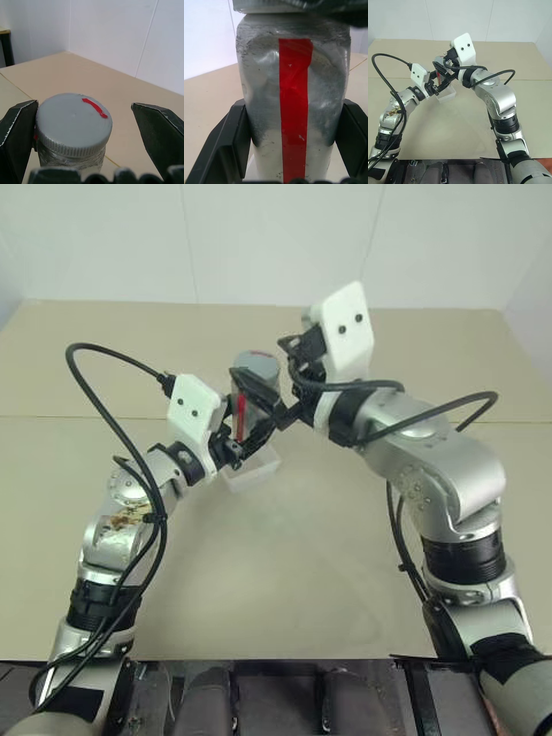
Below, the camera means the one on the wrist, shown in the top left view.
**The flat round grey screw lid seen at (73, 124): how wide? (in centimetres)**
4.1 centimetres

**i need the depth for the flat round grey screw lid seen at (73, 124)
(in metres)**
0.079 metres

